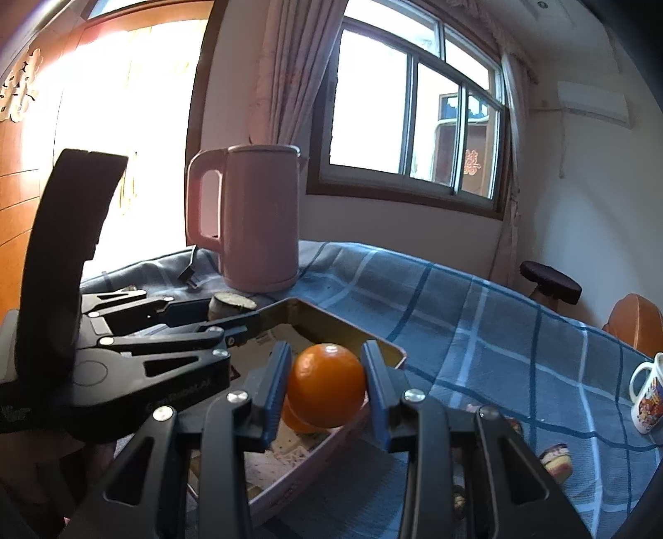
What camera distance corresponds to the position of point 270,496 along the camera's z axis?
0.095 metres

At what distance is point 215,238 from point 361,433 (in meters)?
0.357

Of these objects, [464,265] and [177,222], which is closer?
[177,222]

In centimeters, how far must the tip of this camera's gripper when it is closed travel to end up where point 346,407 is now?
3.8

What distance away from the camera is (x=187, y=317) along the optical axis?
163 millimetres

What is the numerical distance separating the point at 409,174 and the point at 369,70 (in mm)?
685

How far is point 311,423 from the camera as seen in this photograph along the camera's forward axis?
0.097m

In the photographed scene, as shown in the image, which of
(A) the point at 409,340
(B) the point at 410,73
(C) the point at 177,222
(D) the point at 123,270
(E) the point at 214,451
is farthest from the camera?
(B) the point at 410,73

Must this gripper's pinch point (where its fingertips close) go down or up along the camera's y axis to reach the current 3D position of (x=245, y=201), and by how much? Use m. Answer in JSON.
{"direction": "up", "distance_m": 0.157}

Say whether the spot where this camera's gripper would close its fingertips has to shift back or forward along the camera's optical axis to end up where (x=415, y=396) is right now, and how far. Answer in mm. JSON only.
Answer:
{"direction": "back", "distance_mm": 56}

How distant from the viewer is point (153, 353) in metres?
0.096

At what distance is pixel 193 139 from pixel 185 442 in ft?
3.659

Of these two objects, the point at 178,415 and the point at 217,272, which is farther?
the point at 217,272

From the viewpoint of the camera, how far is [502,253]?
1.928 meters

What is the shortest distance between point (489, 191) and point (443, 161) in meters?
0.693

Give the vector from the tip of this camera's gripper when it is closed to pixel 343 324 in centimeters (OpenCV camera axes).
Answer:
(1.9, 0.5, 12.8)

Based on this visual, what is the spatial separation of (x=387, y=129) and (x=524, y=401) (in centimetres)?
147.3

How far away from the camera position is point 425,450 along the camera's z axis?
0.051 meters

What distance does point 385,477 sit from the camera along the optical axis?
14.1 centimetres

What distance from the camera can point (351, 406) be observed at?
0.096 meters

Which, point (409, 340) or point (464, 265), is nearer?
point (409, 340)

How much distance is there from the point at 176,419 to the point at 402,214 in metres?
1.490

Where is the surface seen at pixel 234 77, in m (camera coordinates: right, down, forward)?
(-0.372, -0.862, 0.751)

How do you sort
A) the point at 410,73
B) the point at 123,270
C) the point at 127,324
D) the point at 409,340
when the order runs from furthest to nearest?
the point at 410,73, the point at 123,270, the point at 409,340, the point at 127,324

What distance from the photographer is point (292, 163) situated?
1.149 feet

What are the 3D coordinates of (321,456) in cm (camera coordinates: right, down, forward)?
(-0.1, 10.4, 12.7)

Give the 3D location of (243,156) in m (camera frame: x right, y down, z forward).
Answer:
(-0.114, -0.182, 0.318)
